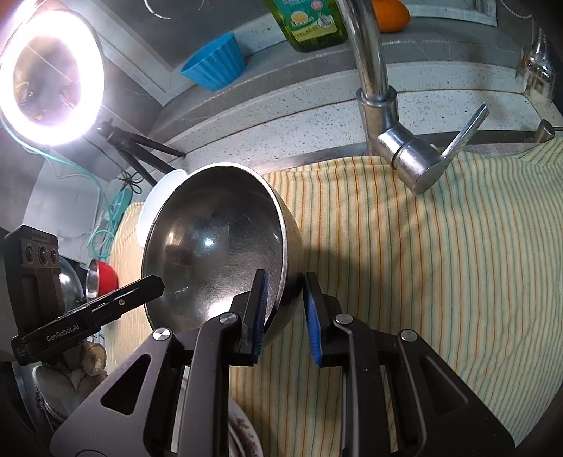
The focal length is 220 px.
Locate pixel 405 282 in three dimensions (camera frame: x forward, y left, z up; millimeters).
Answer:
(151, -99, -48)

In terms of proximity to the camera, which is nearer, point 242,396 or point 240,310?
point 240,310

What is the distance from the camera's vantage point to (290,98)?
0.30 m

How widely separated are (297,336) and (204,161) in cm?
34.3

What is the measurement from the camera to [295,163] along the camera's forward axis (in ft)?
0.91

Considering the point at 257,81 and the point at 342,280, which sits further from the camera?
the point at 257,81

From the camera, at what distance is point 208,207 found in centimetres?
17.8

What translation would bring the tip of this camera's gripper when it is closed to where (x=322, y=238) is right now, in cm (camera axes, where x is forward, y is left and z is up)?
(6.6, -3.6, 2.2)

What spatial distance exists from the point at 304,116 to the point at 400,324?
1.006 feet

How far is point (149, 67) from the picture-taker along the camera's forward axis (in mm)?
327

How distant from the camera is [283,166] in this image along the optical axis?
286 millimetres

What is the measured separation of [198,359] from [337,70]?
0.34 meters

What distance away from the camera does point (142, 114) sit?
0.38 meters

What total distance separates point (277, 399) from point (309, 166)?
0.806 ft

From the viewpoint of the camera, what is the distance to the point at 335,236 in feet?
0.63

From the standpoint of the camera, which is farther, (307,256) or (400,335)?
(307,256)

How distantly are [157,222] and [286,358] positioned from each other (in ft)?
0.56

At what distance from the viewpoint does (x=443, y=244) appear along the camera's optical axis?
0.14 m

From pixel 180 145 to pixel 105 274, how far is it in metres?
0.31

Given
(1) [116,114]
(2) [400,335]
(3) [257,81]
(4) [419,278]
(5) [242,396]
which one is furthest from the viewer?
(1) [116,114]

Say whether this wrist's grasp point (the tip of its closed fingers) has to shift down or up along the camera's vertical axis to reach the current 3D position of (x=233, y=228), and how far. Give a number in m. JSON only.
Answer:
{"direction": "up", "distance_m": 0.032}

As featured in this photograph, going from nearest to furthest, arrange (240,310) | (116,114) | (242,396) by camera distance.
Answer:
1. (240,310)
2. (242,396)
3. (116,114)

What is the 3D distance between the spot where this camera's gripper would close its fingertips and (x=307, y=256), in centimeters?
7.1

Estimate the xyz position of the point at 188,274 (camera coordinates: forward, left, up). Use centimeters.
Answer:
(17.8, 8.5, -4.6)

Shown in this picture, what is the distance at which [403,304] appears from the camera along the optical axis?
14.5cm

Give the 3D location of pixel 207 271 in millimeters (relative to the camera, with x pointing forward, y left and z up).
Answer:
(179, 66, -43)

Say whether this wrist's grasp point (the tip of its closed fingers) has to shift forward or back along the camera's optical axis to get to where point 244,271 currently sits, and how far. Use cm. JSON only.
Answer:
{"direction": "forward", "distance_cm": 3.8}
